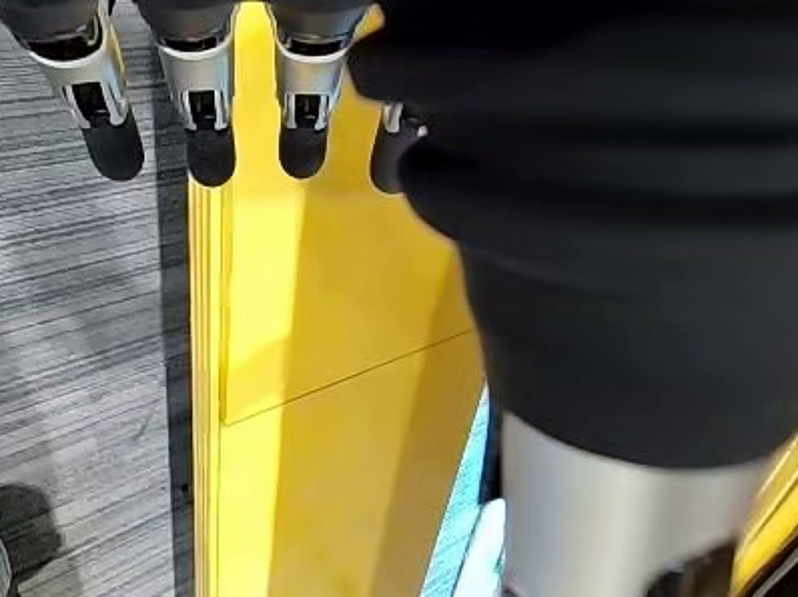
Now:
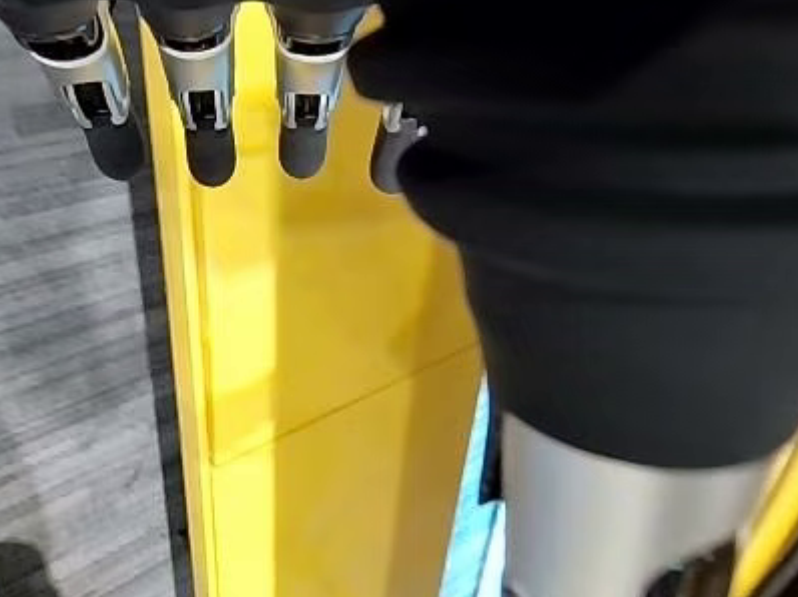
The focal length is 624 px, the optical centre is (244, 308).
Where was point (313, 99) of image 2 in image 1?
on the gripper
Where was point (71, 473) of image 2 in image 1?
[80, 423]
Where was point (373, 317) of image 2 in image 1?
[390, 292]
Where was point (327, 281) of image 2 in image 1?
[348, 253]
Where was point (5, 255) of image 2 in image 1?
[28, 204]
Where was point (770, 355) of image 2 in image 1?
on the gripper
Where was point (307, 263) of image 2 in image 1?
[330, 233]
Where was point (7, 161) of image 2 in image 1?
[35, 109]
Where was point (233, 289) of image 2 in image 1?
[255, 254]
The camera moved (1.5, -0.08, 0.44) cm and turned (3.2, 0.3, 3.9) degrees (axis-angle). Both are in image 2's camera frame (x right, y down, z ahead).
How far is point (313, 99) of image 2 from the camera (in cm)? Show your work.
Same point in image 1: it moves with the camera, so can't triangulate
Estimated depth ≈ 16.5 cm
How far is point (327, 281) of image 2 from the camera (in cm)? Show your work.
Same point in image 1: (348, 253)
Lens distortion: small
Corrected for the turn = (348, 253) rotated by (-3.2, -0.3, -3.9) degrees = (341, 281)
Parallax in x = 341 − 327 = 14 px
Pixels from centre = 341 − 244 = 97 px
Depth = (focal length × move right − pixels from centre × move ahead) / parallax = (624 × 1.5 − 97 × 0.44) / 14 = (936 − 42.68) / 14 = 893.32 / 14 = 63.8 cm
